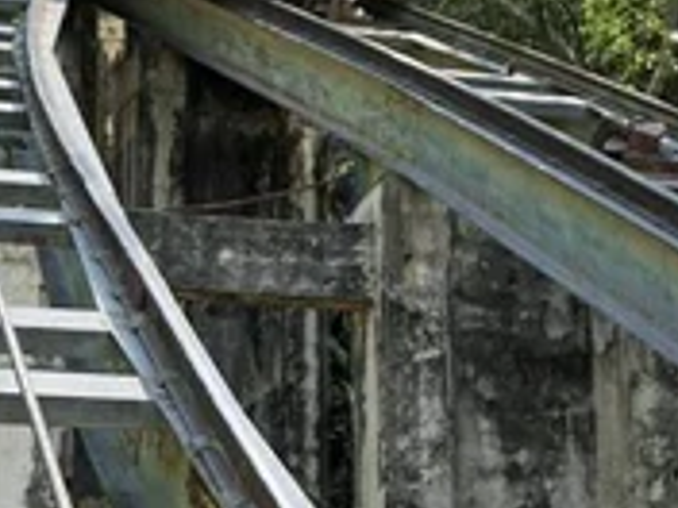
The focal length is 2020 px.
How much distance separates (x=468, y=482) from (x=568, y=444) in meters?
0.51

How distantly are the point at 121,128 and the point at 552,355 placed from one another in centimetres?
392

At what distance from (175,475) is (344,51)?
4.14m

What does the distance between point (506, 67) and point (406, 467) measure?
1880 millimetres

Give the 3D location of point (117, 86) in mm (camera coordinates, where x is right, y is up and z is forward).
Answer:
(-1366, 1030, 12461)

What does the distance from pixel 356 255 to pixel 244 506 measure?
5495 mm

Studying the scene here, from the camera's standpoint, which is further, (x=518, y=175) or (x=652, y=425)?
(x=652, y=425)

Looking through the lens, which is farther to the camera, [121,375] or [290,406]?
[290,406]

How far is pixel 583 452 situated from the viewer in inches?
345

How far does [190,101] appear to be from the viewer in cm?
1143

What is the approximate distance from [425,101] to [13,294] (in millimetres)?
2249

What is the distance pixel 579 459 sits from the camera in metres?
8.76

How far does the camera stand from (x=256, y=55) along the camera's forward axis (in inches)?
360

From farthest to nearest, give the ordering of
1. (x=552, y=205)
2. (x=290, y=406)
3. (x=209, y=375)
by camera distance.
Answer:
1. (x=290, y=406)
2. (x=552, y=205)
3. (x=209, y=375)

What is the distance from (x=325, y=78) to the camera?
26.9 feet

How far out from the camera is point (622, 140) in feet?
23.2

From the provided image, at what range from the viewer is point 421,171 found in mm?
7138

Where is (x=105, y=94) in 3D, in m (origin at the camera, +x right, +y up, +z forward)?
(-1.48, 1.01, 12.85)

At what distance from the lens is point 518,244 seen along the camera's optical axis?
6351 millimetres

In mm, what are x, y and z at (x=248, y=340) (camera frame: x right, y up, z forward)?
(-524, -501, 11643)

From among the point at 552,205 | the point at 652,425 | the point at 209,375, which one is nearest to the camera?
the point at 209,375

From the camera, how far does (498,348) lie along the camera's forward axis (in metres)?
8.90

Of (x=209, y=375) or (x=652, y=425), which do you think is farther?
(x=652, y=425)
